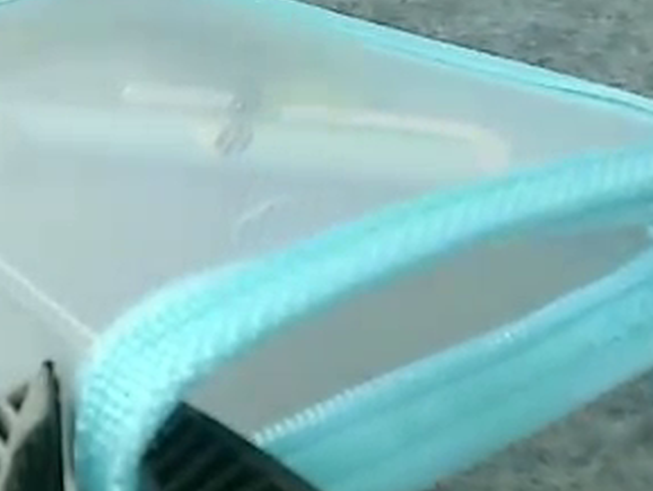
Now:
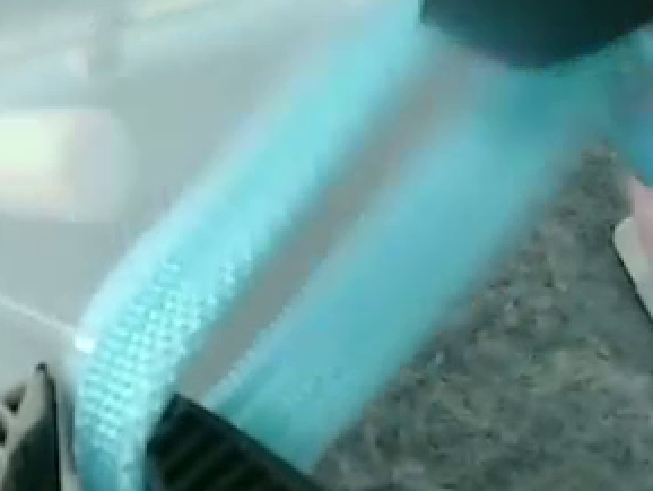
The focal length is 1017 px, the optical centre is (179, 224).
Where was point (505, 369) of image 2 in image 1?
out of view
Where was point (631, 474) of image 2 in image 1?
out of view
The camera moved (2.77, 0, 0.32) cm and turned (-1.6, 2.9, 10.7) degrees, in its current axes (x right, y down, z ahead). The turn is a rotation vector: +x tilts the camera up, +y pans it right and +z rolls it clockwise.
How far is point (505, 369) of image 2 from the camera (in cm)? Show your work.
In image 1: out of view, so can't triangulate
Estimated depth ~ 20.7 cm
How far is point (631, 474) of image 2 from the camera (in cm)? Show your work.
In image 1: out of view, so can't triangulate
Estimated depth ~ 19.2 cm
